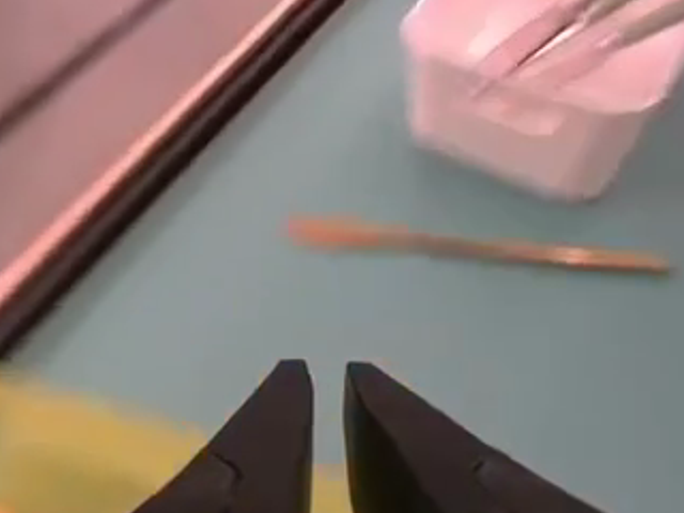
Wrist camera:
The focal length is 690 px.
Prompt: Which is the closer of the two, point (x=22, y=392) or point (x=268, y=325)?
Response: point (x=22, y=392)

Prompt: ok so point (x=661, y=71) and point (x=253, y=417), which one is further away from the camera in this shot
Response: point (x=661, y=71)

Prompt: Guess how far point (x=39, y=1) is from the lens. [centimeters] Leave out the unit.
Response: 196.1

Prompt: Depth to point (x=39, y=360), please. [centimeters] Leave out the unit.
Response: 34.9

Prompt: What depth would a depth sensor at the camera report for point (x=417, y=488)? [centimeters] Leave out the unit.
Response: 7.0

Prompt: Roughly how far is point (x=39, y=360) from point (x=39, y=1) in the actual scene? [centimeters] Leave out the unit.
Response: 194.7

